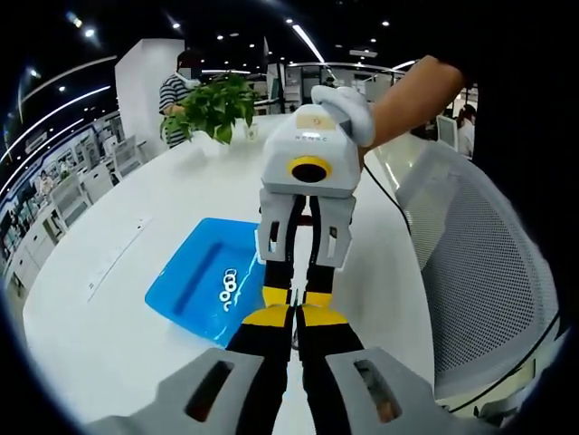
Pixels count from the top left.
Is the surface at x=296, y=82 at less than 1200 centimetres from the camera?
yep
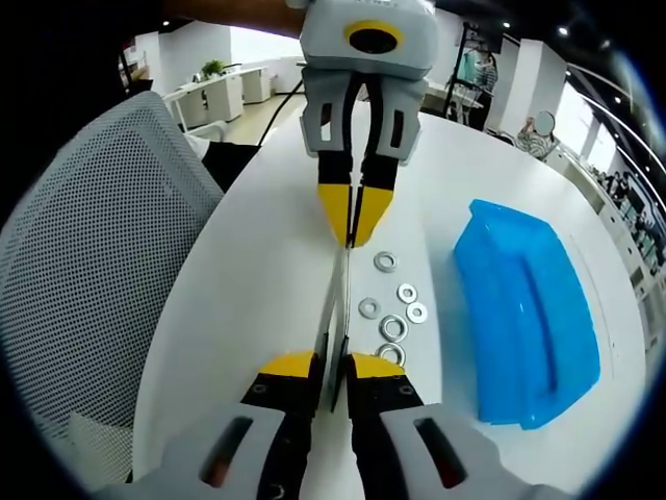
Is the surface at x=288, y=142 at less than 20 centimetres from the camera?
nope
